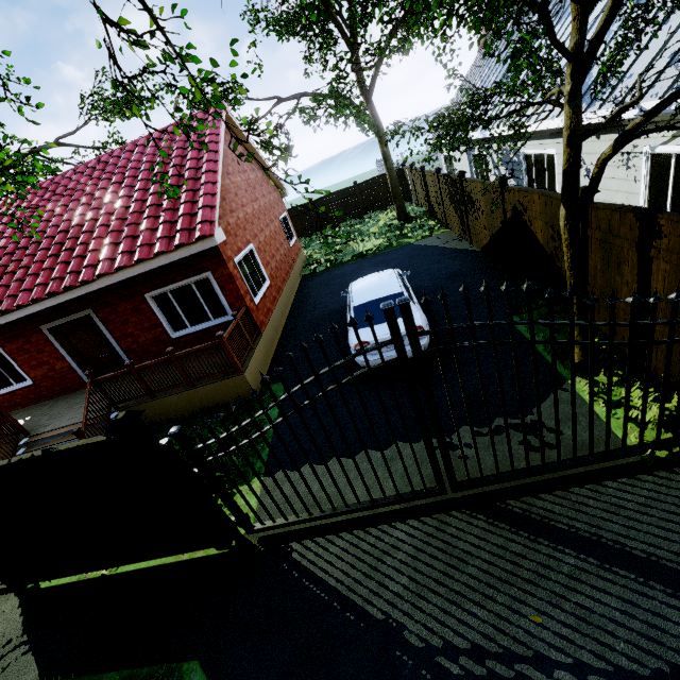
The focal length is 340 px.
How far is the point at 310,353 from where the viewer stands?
30.5ft

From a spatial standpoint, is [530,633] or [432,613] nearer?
[530,633]

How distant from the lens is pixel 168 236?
8.16 m

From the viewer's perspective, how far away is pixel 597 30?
3.86 metres

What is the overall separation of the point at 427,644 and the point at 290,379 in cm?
585

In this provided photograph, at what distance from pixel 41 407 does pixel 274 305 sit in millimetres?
7814

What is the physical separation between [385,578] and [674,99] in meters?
5.87

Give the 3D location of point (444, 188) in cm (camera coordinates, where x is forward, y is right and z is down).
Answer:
(1390, 428, -619)

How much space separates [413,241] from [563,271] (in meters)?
9.13

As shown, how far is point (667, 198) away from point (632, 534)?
606 cm

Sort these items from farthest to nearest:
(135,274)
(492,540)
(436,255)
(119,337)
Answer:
(436,255)
(119,337)
(135,274)
(492,540)

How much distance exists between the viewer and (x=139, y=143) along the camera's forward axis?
11.3 metres

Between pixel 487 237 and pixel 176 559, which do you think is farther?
pixel 487 237

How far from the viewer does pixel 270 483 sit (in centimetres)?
584

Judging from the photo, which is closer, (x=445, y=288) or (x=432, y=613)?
(x=432, y=613)

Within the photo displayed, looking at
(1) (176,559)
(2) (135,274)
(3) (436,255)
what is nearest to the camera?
(1) (176,559)

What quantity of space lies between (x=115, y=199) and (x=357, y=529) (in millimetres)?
10921

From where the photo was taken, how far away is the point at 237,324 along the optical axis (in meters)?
8.52

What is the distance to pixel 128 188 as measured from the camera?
32.5 feet

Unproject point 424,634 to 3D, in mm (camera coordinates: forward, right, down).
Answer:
(3471, 862, 3010)

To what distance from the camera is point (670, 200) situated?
6.14 metres

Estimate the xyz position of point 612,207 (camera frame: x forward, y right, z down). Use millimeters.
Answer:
(4906, 3933, -1909)

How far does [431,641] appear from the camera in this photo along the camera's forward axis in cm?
341
